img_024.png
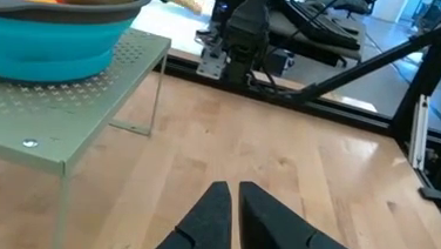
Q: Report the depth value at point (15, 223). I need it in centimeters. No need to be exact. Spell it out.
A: Thirty-seven centimetres.
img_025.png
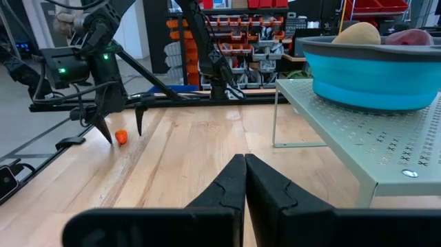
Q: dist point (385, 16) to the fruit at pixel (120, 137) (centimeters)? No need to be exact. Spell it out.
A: Five hundred seventy centimetres.
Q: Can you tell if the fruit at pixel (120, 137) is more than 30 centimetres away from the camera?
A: Yes.
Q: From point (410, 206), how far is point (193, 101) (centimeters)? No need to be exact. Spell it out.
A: Sixty centimetres.
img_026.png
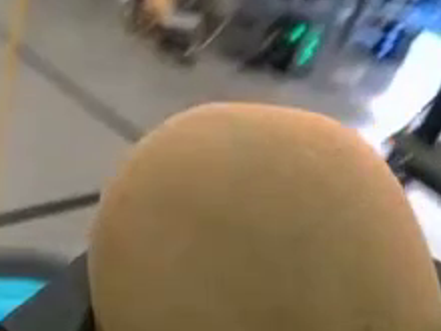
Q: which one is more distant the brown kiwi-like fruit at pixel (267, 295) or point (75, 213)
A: Point (75, 213).
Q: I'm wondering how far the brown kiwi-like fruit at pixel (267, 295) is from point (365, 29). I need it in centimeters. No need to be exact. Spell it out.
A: Five hundred seventeen centimetres.
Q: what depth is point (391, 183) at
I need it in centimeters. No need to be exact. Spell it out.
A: Eight centimetres.
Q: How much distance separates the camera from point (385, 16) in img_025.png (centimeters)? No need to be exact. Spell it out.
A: Four hundred forty-one centimetres.
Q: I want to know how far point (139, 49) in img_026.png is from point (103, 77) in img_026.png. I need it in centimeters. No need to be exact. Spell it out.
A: Seventy-nine centimetres.
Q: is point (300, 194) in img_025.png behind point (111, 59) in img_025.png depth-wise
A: No.
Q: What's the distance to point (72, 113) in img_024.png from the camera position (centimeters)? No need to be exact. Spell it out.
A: Twenty-nine centimetres.
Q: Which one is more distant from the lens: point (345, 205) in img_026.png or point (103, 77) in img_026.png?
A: Point (103, 77) in img_026.png.
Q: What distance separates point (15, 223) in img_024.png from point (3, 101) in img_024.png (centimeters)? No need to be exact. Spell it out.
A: Fifteen centimetres.
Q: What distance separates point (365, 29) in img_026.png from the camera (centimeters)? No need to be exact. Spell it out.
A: Five hundred one centimetres.
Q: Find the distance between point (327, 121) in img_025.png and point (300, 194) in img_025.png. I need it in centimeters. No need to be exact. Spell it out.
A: Twenty-one centimetres.
